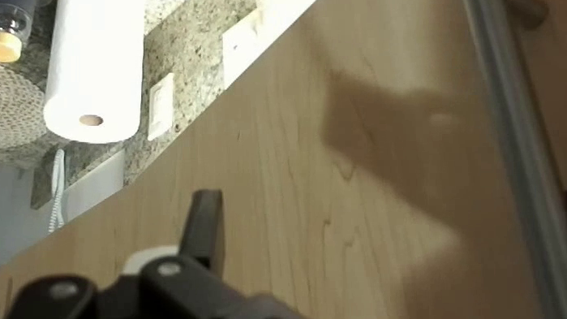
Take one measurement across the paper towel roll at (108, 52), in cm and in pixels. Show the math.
Real size ≈ 15.2 cm
Edges: (51, 46), (142, 57)
Size in pixels = √((142 − 51)² + (57 − 46)²) = 92 px
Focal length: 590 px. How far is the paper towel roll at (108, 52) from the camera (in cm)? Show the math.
Distance = focal length × real size ÷ size in pixels = 590 × 15.2 ÷ 92 = 97.5 cm
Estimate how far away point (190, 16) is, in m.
1.14
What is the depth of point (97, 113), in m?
0.99
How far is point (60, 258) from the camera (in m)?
0.57
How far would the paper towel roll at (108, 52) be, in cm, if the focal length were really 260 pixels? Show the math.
Distance = focal length × real size ÷ size in pixels = 260 × 15.2 ÷ 92 = 43.0 cm
